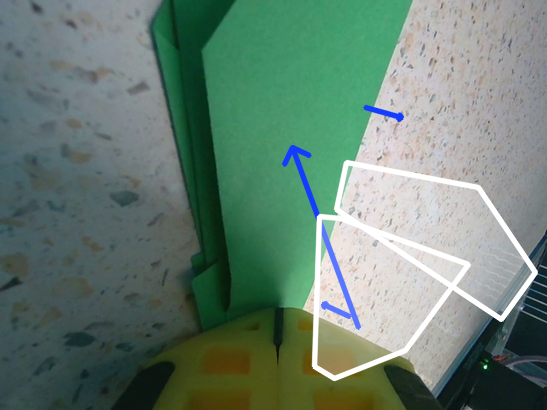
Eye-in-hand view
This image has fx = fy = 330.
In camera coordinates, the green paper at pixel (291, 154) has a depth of 72 mm.
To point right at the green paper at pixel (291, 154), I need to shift 3 mm right and 50 mm up.
